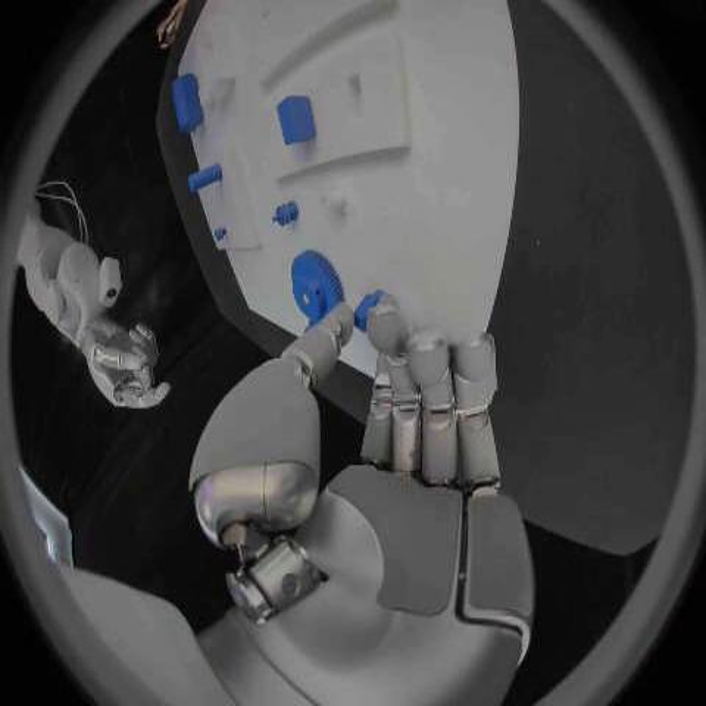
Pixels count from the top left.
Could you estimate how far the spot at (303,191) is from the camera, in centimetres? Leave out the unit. 13.8
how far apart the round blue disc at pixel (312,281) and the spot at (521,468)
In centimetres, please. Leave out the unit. 27.0
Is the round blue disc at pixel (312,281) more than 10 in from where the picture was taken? No.
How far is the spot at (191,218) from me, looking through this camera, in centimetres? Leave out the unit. 36.3
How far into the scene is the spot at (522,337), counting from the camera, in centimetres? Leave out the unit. 10.7
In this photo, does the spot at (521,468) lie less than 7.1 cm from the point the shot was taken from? No.
